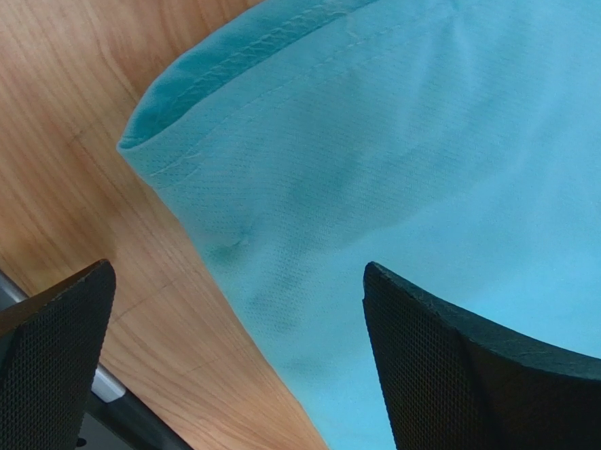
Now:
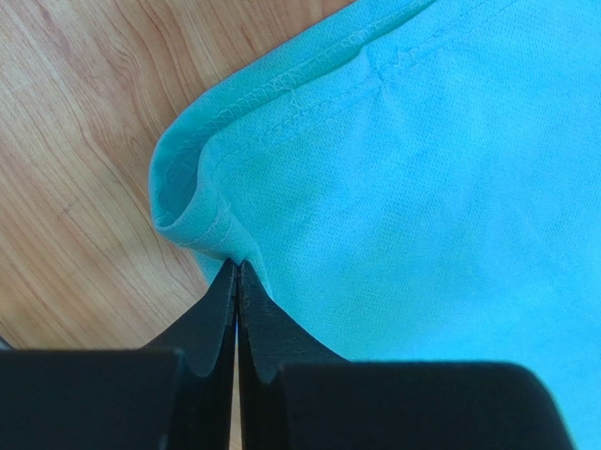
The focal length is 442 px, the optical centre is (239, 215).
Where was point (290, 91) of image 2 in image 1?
[346, 14]
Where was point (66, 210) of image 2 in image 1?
[78, 137]
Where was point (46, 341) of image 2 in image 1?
[51, 280]
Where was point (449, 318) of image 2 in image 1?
[480, 284]
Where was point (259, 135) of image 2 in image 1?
[304, 64]
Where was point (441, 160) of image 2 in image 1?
[503, 110]
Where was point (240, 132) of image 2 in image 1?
[282, 59]
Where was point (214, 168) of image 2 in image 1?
[249, 100]
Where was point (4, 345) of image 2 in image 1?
[6, 281]
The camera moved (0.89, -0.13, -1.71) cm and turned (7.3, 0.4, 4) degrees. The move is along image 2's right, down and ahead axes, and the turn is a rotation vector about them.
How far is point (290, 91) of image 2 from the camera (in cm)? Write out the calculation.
Match in image 1: (346, 14)
Lens distortion: small
With the camera's turn undone = (346, 14) rotated by (-7.3, -0.4, -4) degrees = (326, 72)
Parallax in x = 326 - 290 = 36 px
Pixels from centre = 326 - 239 = 87 px
Depth = (focal length * move right - pixels from centre * move ahead) / parallax = (442 * 0.89 - 87 * (-1.71)) / 36 = (393.38 - (-148.77)) / 36 = 542.15 / 36 = 15.1 cm
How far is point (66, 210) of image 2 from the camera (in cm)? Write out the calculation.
Match in image 1: (78, 137)
Lens distortion: small
With the camera's turn undone = (78, 137) rotated by (-7.3, -0.4, -4) degrees = (73, 205)
Parallax in x = 73 - 66 = 7 px, too small to triangulate
Estimated depth: about 15.2 cm
